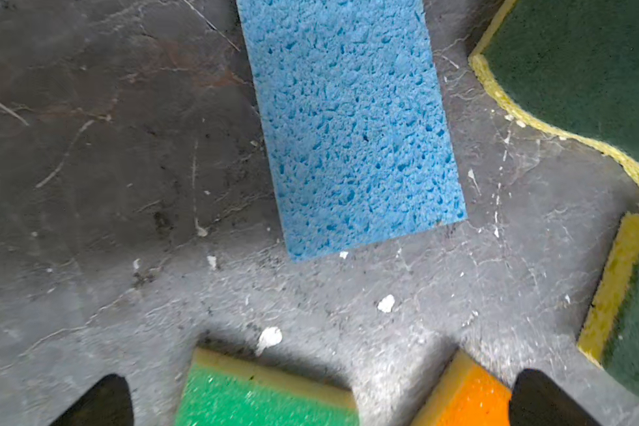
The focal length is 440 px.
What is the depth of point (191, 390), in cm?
16.2
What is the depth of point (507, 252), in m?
0.196
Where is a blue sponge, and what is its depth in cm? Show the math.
Pixel: (330, 5)
Edge pixels: (259, 105), (434, 69)
Size in the image = √((434 - 259)² + (105 - 69)²) = 179 px
Actual size ≈ 7.3 cm
Distance = focal length · actual size / size in the image = 440 · 7.3 / 179 = 17.9 cm
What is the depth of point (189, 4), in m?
0.185
